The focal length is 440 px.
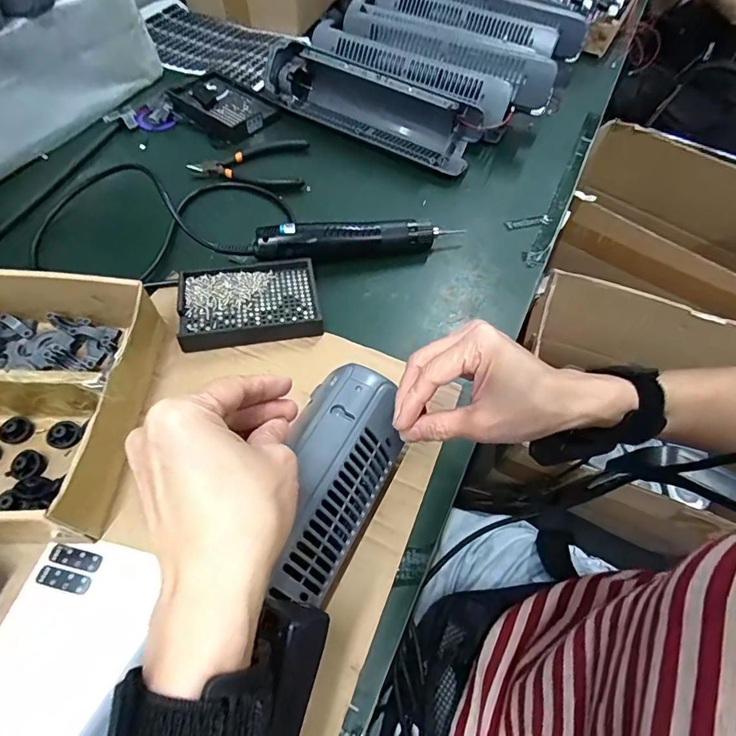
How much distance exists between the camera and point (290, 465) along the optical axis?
21.0 cm

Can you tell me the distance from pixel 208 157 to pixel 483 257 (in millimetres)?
375

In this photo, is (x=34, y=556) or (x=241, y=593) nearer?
(x=241, y=593)

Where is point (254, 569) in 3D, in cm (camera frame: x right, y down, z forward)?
(-4.4, 7.9, 17.1)

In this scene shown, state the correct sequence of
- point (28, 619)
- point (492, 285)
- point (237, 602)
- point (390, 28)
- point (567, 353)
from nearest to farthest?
point (237, 602) < point (28, 619) < point (492, 285) < point (390, 28) < point (567, 353)

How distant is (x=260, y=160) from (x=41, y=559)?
1.626 ft

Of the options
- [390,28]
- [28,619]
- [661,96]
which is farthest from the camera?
[661,96]

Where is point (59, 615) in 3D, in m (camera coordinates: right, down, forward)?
(-0.212, 0.170, 0.301)

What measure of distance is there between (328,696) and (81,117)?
0.72 metres

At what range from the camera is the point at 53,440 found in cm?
35.8

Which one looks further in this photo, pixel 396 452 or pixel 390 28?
pixel 390 28

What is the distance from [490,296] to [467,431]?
0.24 meters

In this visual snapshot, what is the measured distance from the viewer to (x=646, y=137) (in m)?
1.01

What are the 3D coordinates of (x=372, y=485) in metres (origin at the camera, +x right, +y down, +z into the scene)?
(0.003, 0.084, 0.316)

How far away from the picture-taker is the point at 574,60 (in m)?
0.71

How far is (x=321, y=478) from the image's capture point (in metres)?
0.28

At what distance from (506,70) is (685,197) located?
73.5 centimetres

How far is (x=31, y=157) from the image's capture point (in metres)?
0.55

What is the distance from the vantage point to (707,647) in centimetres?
18.0

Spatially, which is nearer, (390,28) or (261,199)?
(261,199)

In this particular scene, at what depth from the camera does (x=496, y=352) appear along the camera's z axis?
0.27 meters

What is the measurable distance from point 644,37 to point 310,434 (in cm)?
108.4

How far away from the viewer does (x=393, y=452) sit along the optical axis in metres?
0.33
